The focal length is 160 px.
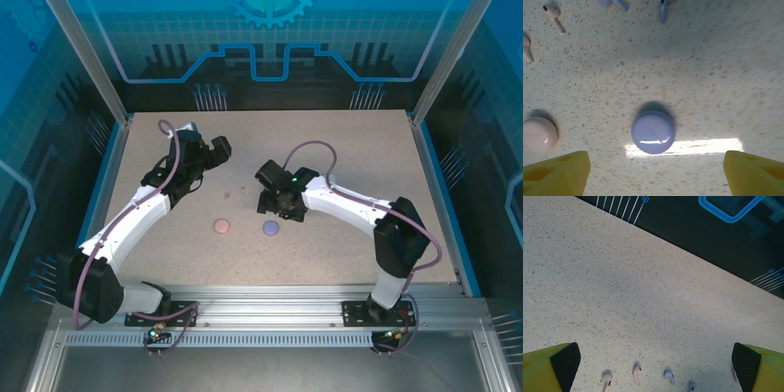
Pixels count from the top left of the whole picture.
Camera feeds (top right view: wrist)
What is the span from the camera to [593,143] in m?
0.209

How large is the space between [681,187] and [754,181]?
0.491ft

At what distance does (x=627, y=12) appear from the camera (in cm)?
16.8

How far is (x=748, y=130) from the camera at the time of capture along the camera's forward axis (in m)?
0.168

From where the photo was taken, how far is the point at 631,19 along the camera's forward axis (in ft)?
0.552

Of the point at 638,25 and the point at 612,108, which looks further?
the point at 612,108

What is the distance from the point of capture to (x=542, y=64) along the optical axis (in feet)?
0.657

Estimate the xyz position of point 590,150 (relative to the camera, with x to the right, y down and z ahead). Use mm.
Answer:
(-85, 67, 212)

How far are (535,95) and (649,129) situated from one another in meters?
0.164

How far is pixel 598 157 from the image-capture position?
212mm

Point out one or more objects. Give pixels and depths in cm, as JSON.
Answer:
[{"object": "purple earbuds", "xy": [663, 10], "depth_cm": 15.2}]

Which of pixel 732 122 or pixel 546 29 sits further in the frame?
pixel 546 29

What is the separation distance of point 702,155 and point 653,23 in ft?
0.505

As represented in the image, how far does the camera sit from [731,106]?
0.166 meters

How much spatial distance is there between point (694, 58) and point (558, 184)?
149 mm

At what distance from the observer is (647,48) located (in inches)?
6.74

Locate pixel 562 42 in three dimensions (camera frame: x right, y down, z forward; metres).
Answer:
(-0.109, -0.068, 0.189)

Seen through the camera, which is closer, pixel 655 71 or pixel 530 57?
pixel 655 71
